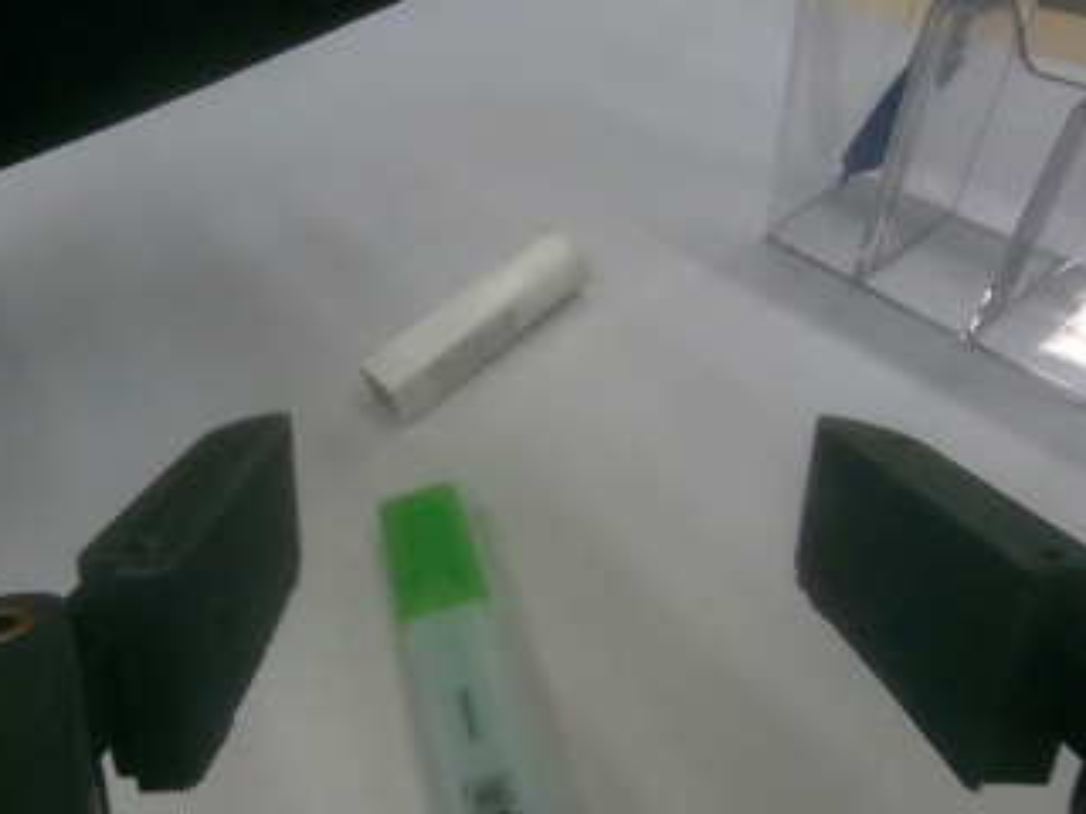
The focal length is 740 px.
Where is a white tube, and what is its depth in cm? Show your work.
Position in the image: (476, 323)
Opposite edges: (377, 399), (578, 248)
Size in pixels = √((578 - 377)² + (399 - 248)²) = 251 px
Real size ≈ 9.0 cm
Distance from the camera = focal length × real size / size in pixels = 740 × 9.0 / 251 = 26.5 cm
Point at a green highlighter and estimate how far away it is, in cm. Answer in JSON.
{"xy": [459, 663], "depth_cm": 17.7}
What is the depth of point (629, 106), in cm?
36.6
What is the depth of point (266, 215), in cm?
34.9
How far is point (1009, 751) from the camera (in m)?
0.070
